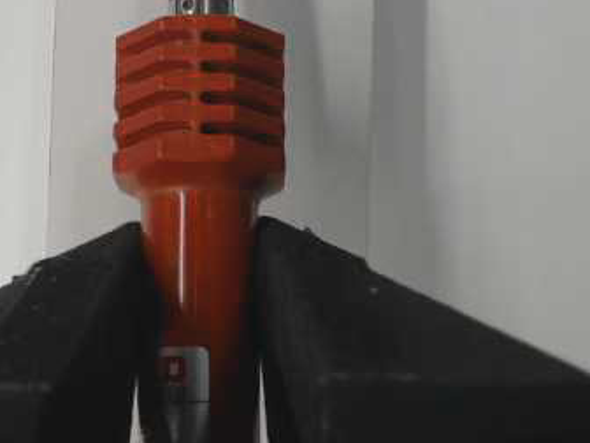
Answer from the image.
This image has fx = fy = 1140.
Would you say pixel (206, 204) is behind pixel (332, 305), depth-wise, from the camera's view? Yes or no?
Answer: Yes
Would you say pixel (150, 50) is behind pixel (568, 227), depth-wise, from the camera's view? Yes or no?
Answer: No
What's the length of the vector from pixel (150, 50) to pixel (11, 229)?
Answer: Approximately 7.1 cm
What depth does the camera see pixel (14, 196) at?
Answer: Approximately 20.8 cm
